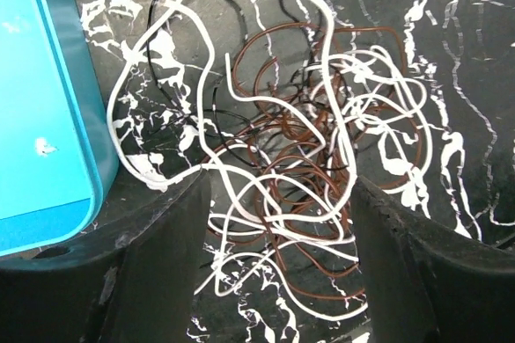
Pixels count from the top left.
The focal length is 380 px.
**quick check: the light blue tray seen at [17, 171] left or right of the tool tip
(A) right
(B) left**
B

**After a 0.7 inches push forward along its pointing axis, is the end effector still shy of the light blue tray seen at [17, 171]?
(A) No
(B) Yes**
B

